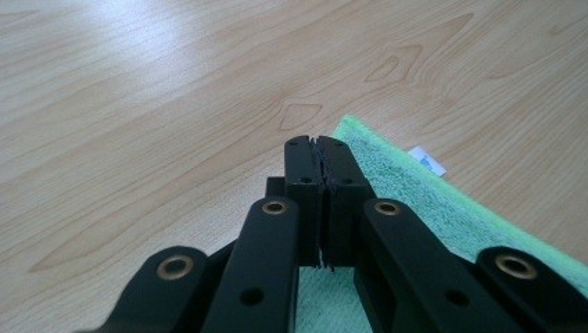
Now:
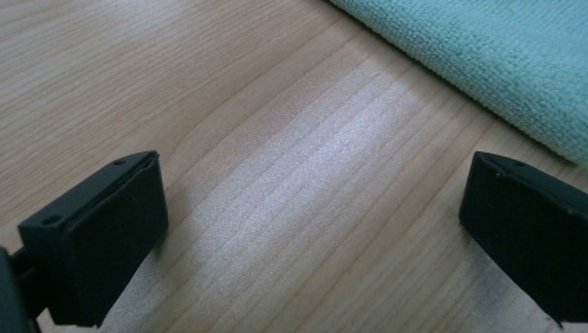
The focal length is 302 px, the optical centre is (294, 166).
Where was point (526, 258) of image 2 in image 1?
on the gripper
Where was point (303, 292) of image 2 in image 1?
out of view
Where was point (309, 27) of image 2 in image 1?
out of view
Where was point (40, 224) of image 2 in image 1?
on the gripper
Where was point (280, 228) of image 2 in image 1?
out of view
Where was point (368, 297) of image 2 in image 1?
out of view
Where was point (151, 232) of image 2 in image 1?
on the gripper
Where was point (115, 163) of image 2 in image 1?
on the gripper
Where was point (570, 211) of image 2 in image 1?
on the gripper
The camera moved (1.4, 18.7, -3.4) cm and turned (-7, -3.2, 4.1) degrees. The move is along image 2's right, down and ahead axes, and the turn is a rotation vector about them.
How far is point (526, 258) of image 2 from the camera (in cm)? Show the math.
Same point in image 1: it moves with the camera, so can't triangulate
Estimated depth ≈ 6.7 cm
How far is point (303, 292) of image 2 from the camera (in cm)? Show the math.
Same point in image 1: out of view, so can't triangulate
Estimated depth ≈ 8.8 cm
